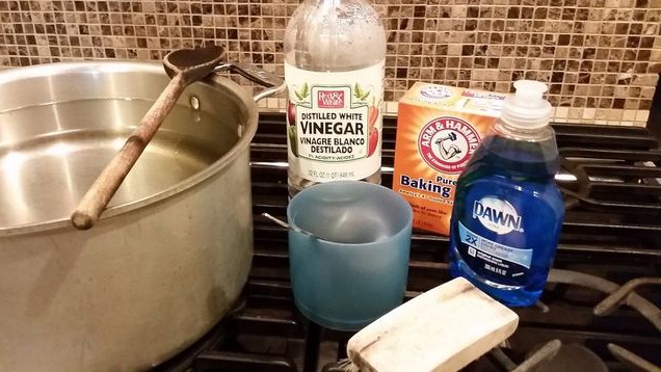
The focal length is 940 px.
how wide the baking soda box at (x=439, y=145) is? My estimate is 0.072m.
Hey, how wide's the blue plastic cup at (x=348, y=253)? My estimate is 0.101m.
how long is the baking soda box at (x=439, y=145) I'd say 0.135m.
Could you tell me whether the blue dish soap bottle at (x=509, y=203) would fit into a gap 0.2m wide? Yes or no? Yes.
